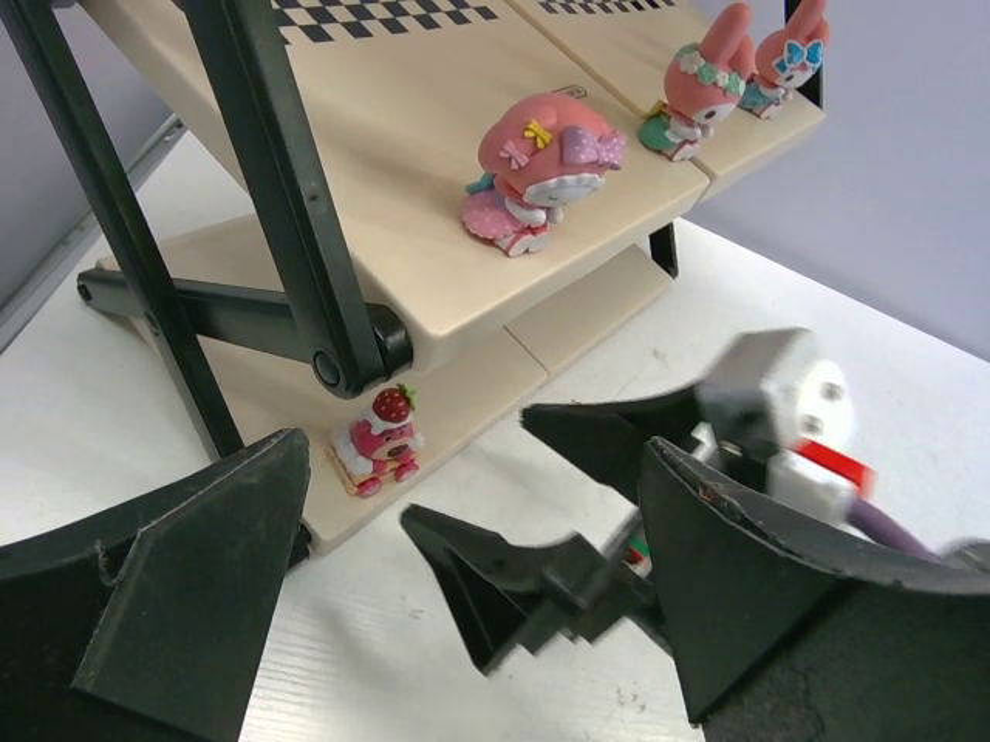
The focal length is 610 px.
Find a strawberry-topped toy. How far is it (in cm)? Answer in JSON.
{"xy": [376, 449], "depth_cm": 35.1}
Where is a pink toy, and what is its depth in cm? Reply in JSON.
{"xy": [548, 153], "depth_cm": 20.0}
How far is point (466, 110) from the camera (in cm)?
29.0
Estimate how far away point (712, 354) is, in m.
0.646
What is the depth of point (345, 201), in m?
0.222
